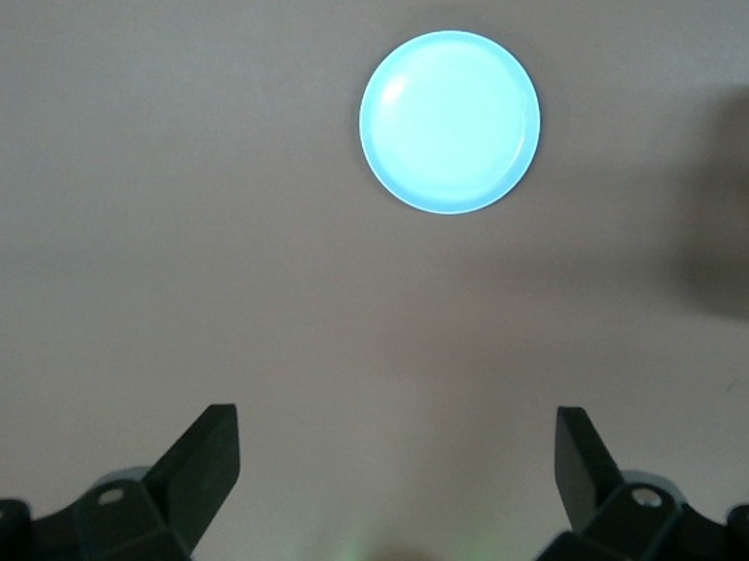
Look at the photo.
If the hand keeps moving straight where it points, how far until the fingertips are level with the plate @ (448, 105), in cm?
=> 41.1 cm
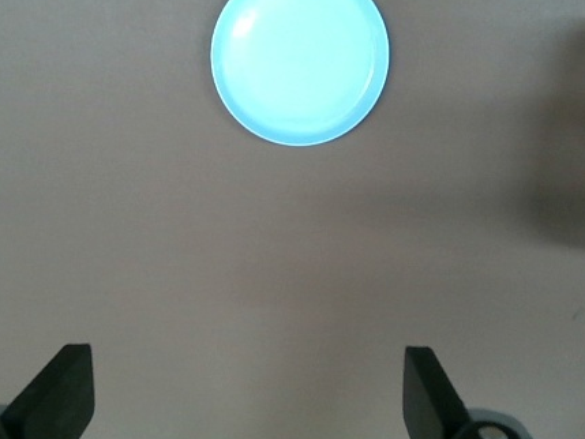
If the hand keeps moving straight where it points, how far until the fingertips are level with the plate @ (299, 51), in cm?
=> 40.8 cm
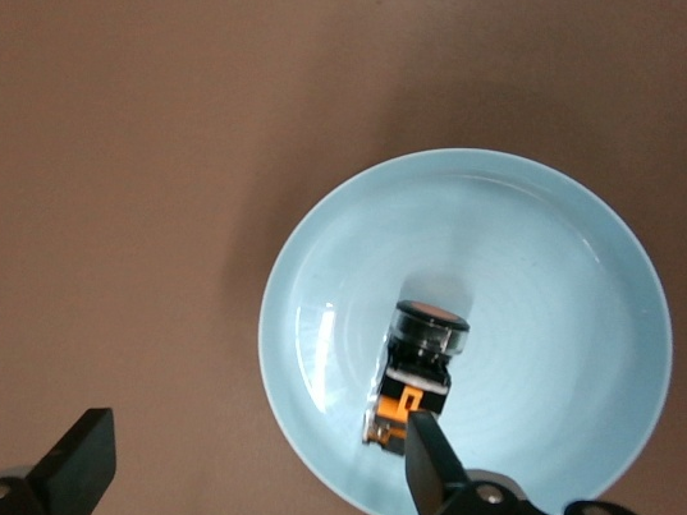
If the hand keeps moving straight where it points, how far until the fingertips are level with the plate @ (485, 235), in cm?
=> 7.7 cm
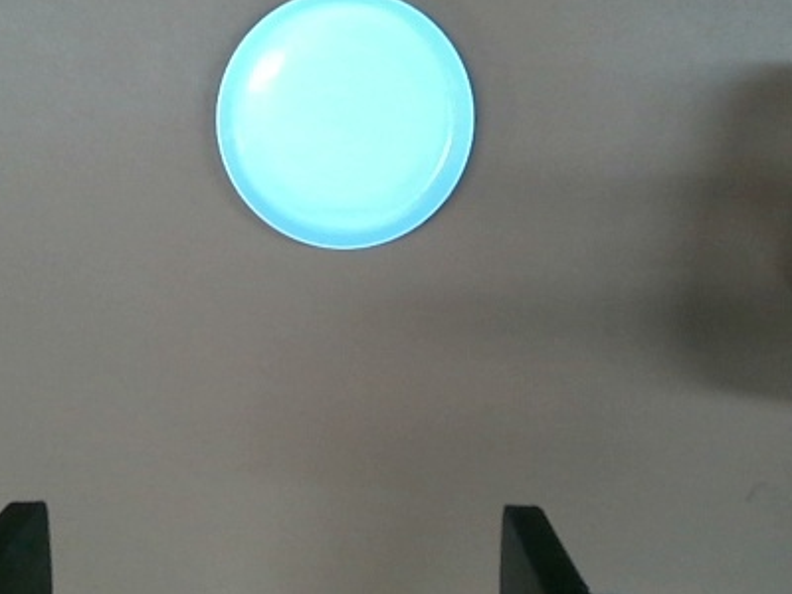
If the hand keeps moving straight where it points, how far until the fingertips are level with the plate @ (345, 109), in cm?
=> 40.9 cm
